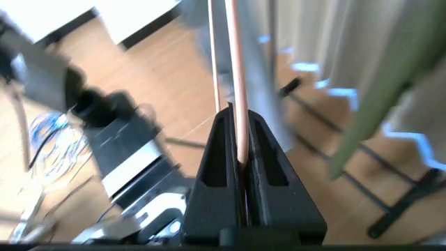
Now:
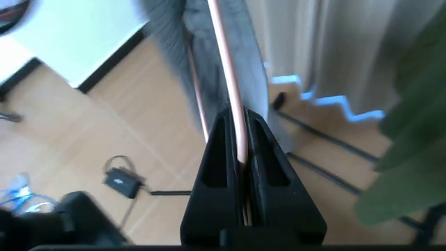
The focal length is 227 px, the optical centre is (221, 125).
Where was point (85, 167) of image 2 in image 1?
hidden
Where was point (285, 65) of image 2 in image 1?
[308, 53]
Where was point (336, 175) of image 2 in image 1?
[329, 155]
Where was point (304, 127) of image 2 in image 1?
[313, 111]
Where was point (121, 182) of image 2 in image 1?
hidden
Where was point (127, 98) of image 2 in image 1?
[161, 59]
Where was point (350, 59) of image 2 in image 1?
[363, 53]
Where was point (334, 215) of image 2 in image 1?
[318, 187]
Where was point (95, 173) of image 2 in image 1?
hidden
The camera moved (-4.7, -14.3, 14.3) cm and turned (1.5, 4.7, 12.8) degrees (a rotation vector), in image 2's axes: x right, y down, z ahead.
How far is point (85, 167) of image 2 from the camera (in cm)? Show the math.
Match in image 1: hidden, so can't triangulate
Depth ≈ 137.7 cm
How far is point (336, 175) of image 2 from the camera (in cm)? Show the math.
Match in image 1: (329, 155)
Lens distortion: small
Without the rotation = (329, 155) rotated by (-1.5, -4.7, -12.8) degrees = (312, 138)
Disparity in y = 138 - 175 = -37 px
Pixels from centre = 138 - 125 = 13 px
Depth = (focal length · move down - pixels from centre · move ahead) / disparity = (227 · (-14.3) - 13 · 14.3) / (-37) = (-3246.1 - 185.9) / (-37) = -3432 / (-37) = 92.8 cm
